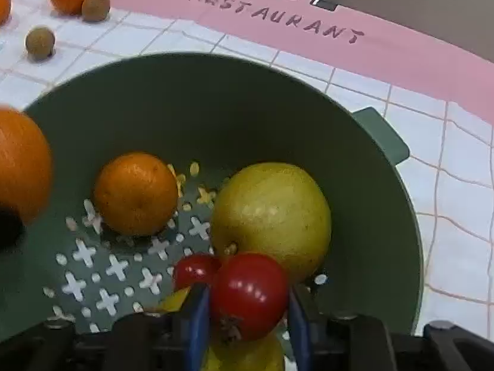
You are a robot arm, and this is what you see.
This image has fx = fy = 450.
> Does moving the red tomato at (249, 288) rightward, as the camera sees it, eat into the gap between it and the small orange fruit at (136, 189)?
no
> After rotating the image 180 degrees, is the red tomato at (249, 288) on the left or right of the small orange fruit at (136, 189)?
left
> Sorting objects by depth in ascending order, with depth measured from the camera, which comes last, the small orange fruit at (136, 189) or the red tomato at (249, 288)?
the small orange fruit
